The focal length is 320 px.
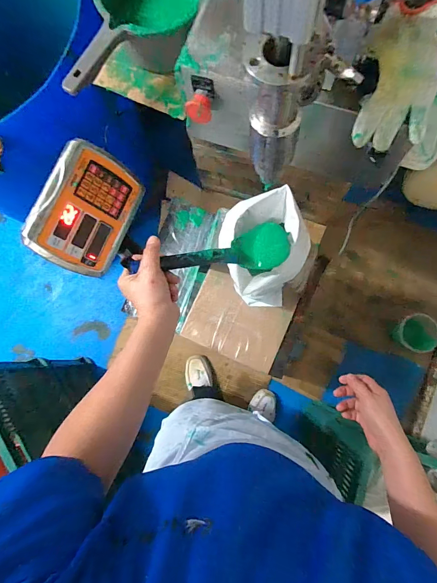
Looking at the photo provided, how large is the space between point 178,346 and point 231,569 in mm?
1006

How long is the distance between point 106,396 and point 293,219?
1.306 ft

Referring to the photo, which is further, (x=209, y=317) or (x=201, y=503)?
(x=209, y=317)

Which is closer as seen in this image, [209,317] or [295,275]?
[295,275]

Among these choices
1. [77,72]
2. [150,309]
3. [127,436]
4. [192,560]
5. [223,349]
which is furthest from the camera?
[223,349]

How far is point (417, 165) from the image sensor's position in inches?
21.97

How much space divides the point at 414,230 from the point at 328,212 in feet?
1.481

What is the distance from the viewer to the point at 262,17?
185mm

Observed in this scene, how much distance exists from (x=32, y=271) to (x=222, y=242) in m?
1.139

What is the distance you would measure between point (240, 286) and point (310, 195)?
58.7 cm

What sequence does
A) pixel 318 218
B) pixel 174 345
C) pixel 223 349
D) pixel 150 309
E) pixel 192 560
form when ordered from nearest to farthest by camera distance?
pixel 192 560 → pixel 150 309 → pixel 223 349 → pixel 318 218 → pixel 174 345

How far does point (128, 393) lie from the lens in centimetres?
37.1

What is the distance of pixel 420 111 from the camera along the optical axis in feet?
1.291

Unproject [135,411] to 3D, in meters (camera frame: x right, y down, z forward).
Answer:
(-0.098, 0.144, 0.378)

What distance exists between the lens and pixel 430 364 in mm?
1152

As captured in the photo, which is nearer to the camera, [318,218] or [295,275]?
[295,275]

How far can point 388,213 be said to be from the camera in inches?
47.71

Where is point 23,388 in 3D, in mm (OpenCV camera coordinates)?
(-483, 243, 803)

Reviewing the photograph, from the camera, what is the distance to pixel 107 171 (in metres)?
0.675

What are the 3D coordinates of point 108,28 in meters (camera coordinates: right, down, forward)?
(-0.169, -0.404, 0.522)

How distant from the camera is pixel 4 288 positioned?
1.389m

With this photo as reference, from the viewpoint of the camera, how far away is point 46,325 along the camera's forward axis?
133.4 centimetres

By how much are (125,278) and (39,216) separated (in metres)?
0.308
